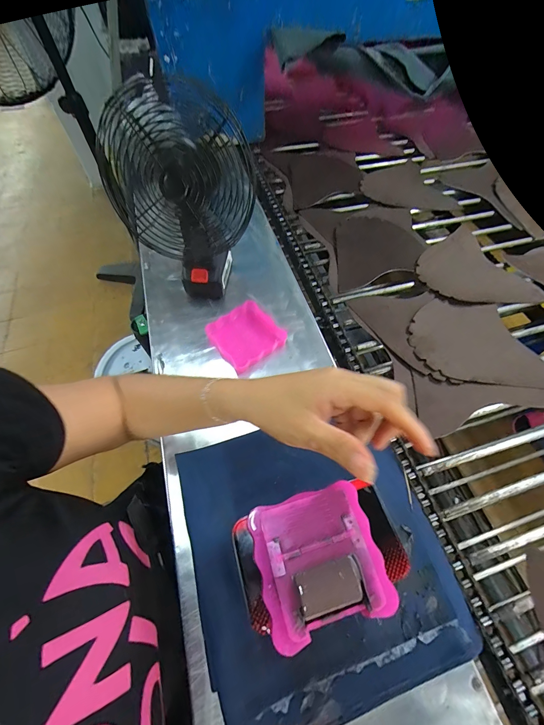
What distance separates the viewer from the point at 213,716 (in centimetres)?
30.6

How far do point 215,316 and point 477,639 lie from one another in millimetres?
560

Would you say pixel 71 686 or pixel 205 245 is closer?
pixel 71 686

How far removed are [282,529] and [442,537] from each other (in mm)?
266

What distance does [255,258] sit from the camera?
0.645m

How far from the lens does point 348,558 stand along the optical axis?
0.266 m

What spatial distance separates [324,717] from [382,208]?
881 millimetres

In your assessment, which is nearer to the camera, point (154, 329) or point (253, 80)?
point (154, 329)

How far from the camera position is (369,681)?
12.56 inches

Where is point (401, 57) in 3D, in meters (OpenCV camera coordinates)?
(0.345, -0.809, 0.810)

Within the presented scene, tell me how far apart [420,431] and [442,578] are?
291 millimetres

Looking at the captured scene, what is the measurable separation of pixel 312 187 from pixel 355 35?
40.0 cm

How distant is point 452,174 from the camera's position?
859mm

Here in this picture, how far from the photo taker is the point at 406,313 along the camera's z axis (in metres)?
0.589

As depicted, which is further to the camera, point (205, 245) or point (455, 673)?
point (205, 245)

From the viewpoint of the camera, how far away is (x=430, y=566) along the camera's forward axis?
0.365 metres

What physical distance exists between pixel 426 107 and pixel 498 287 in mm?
774

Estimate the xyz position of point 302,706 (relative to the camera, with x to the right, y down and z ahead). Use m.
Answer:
(0.031, 0.348, 0.308)

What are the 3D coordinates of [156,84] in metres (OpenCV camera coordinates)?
(-0.269, -0.648, 0.711)

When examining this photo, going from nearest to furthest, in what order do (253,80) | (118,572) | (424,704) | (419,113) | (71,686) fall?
(71,686), (118,572), (424,704), (253,80), (419,113)

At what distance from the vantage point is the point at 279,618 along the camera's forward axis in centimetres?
24.7

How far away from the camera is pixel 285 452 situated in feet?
1.404

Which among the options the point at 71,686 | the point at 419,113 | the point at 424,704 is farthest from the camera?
the point at 419,113
